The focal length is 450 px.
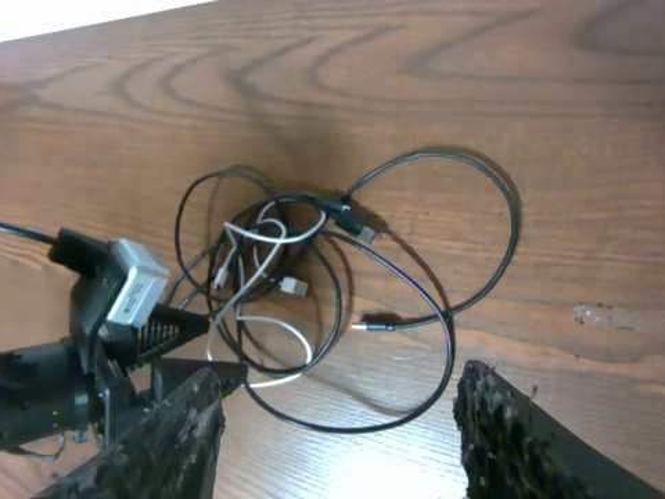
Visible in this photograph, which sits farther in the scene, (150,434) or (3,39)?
(3,39)

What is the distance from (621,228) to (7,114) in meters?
0.816

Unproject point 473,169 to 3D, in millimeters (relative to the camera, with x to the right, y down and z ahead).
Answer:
(116, -66, 371)

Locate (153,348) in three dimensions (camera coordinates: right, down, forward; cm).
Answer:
(-13.9, 7.7, 34.5)

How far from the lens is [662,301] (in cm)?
30.4

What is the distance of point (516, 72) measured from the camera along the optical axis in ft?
1.210

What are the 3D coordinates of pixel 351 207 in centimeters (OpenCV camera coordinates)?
(1.7, -3.8, 40.7)

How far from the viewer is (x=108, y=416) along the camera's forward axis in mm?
260

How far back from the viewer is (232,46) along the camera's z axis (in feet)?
1.656

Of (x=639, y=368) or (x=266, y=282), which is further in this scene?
(x=266, y=282)

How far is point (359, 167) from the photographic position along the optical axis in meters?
0.414

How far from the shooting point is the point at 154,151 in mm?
530

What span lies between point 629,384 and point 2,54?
0.938 m

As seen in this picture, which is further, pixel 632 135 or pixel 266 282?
pixel 266 282

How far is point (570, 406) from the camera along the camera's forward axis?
31.7cm

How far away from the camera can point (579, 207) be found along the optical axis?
33.4 centimetres

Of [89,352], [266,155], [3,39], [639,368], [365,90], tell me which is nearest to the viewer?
[89,352]

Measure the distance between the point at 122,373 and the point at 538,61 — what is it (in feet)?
1.268

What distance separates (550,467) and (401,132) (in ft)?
1.206

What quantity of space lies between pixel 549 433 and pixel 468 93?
0.363 meters

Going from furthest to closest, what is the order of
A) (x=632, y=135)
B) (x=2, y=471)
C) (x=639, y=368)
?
(x=2, y=471) > (x=632, y=135) > (x=639, y=368)

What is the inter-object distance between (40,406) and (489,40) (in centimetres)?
42.4

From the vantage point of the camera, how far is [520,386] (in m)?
0.332
